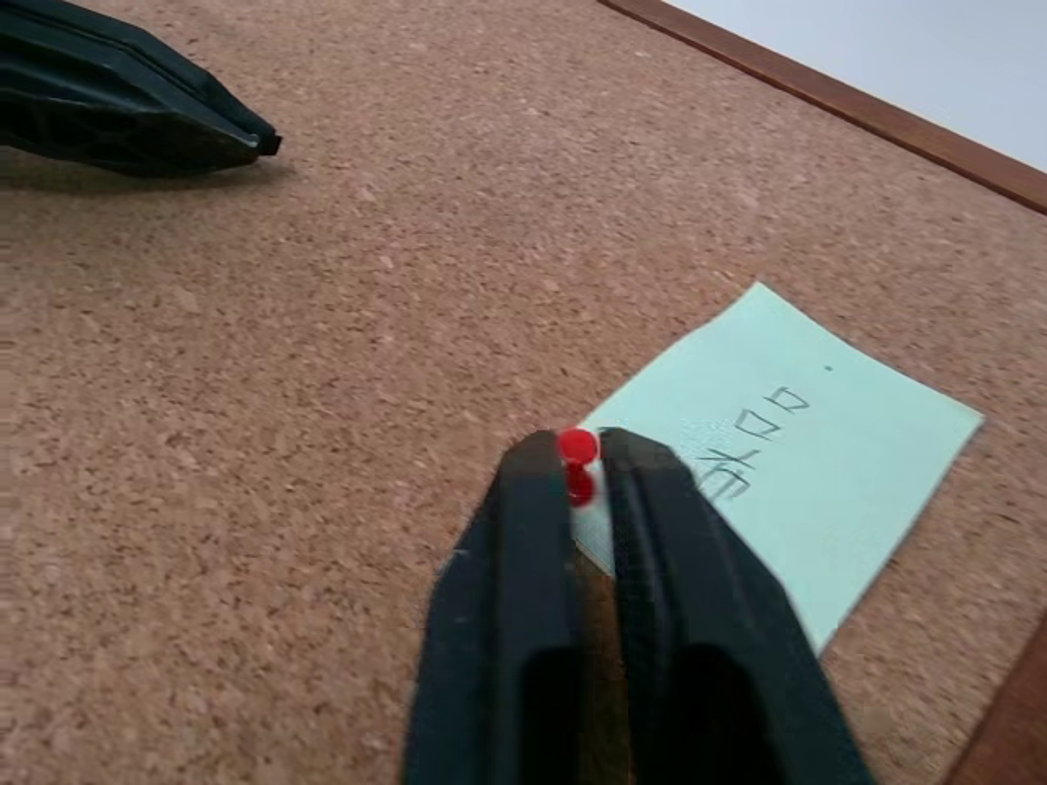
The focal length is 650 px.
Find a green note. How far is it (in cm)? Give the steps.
Location: (794, 475)
Edges: (691, 332), (903, 537)
Span in the image = sqrt((903 - 691)^2 + (537 - 332)^2) = 295 px
Real span ≈ 5.3 cm
Distance from the camera = focal length * real span / span in the image = 650 * 5.3 / 295 = 11.7 cm
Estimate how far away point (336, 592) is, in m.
0.094
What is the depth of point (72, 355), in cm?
11.8
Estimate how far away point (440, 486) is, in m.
0.106
